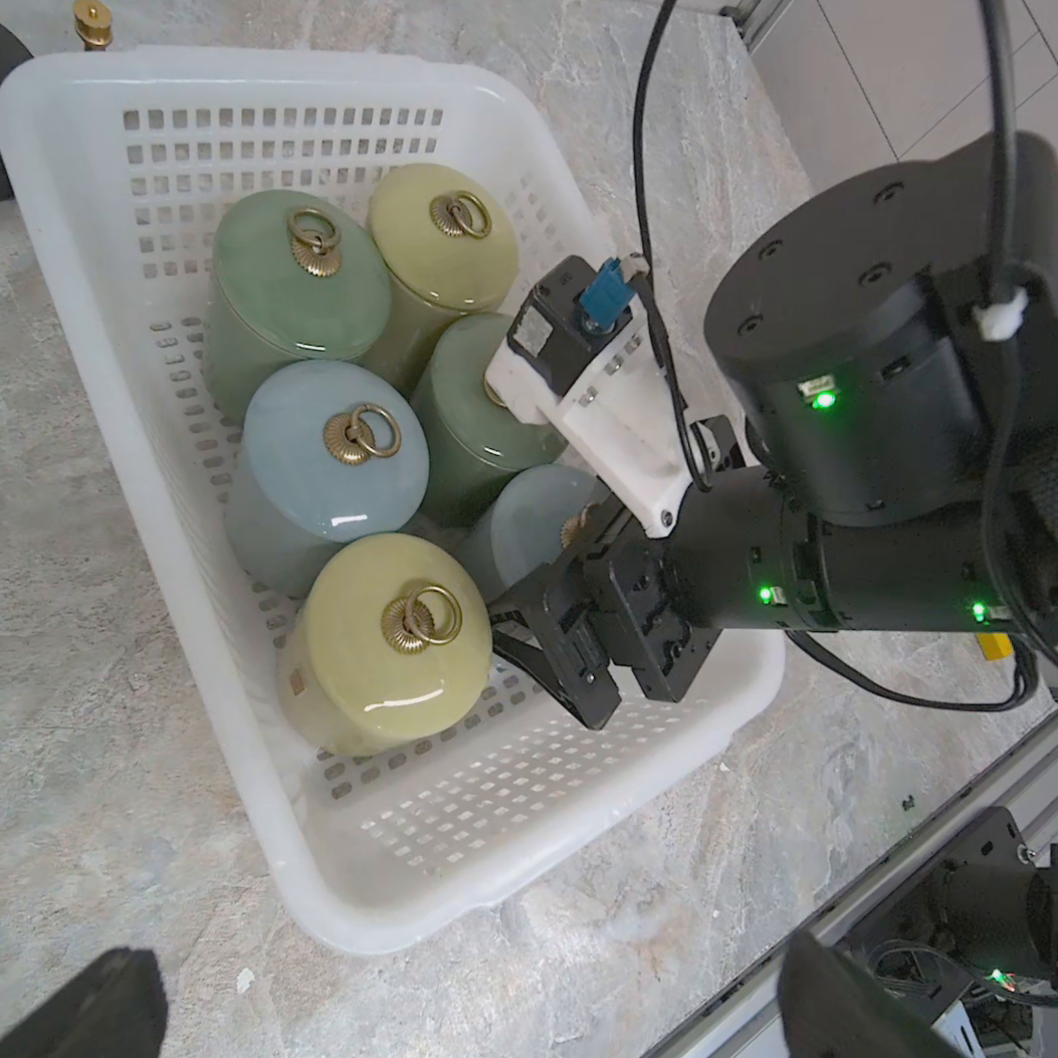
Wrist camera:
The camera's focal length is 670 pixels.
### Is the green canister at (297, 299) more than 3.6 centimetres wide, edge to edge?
yes

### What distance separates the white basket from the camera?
28.9 centimetres

